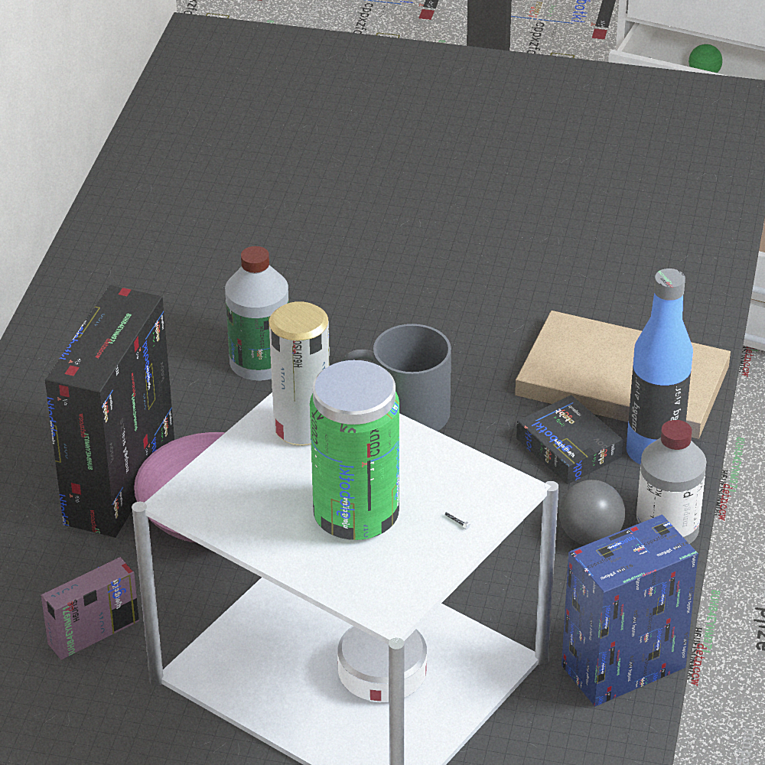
Q: Which of the point at 362,464 and the point at 527,431 is at the front, depth-wise?
[A] the point at 527,431
[B] the point at 362,464
A: [B] the point at 362,464
Q: What is the distance between the box at 569,439 and the point at 362,464, measured point to point?
[A] 0.98 meters
[B] 0.51 meters
A: [B] 0.51 meters
Q: How far is the point at 625,492 from where the picture was taken?
[A] 1.25 meters
[B] 2.52 meters
[C] 0.62 meters
A: [B] 2.52 meters
Q: Any idea how far the point at 594,187 is from the bottle at 252,313?
[A] 0.28 meters
[B] 0.54 meters
A: [B] 0.54 meters
Q: What is the depth value of the bottle at 252,313?
[A] 1.79 meters
[B] 2.59 meters
[C] 1.24 meters
A: [B] 2.59 meters
Q: Determine the distance from the point at 6,138 to the point at 625,492.
[A] 0.77 meters
[B] 0.40 meters
A: [A] 0.77 meters
Q: what depth is the box at 569,439 at
[A] 2.54 meters
[B] 5.53 meters
A: [A] 2.54 meters
Q: How much distance separates the camera from the point at 6,138?
[A] 5.61 meters
[B] 25.34 meters
[C] 11.92 meters
[D] 2.64 meters
A: [D] 2.64 meters
